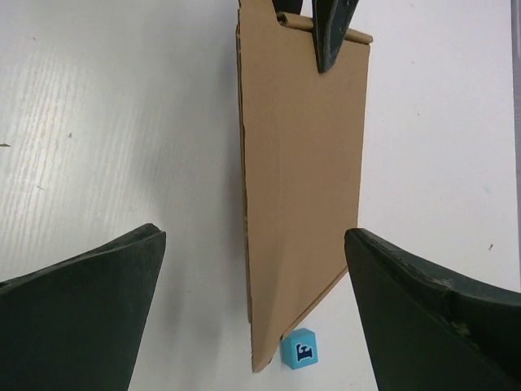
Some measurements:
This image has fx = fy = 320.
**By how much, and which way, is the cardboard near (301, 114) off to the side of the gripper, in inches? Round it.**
right 1

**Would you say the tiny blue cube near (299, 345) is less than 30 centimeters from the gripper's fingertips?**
Yes.

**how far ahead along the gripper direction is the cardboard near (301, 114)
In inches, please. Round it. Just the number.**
3

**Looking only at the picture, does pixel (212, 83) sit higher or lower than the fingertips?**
Higher.

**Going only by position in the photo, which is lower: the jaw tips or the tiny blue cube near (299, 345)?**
The tiny blue cube near (299, 345).

